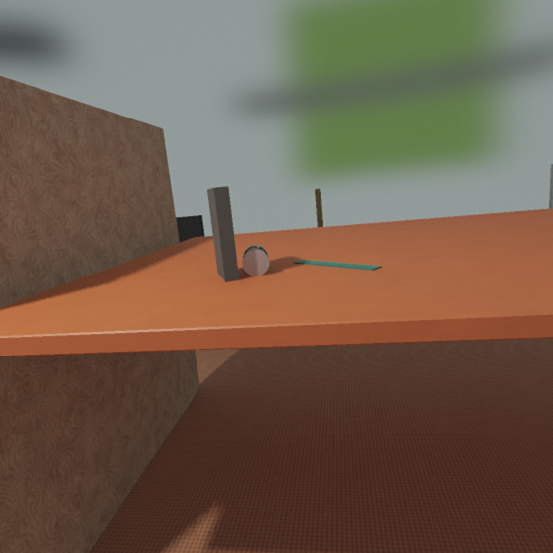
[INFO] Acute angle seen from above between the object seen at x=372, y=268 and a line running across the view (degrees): 47 degrees
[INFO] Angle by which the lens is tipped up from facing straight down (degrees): 78 degrees
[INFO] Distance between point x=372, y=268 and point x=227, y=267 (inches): 10.7 inches
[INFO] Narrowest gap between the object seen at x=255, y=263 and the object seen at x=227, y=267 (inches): 0.5 inches
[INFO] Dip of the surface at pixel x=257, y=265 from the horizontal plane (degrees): 90 degrees
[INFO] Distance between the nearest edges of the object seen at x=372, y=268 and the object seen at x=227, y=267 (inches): 5.5 inches
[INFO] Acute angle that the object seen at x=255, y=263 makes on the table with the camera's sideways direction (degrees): 87 degrees
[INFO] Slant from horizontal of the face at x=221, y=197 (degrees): 90 degrees
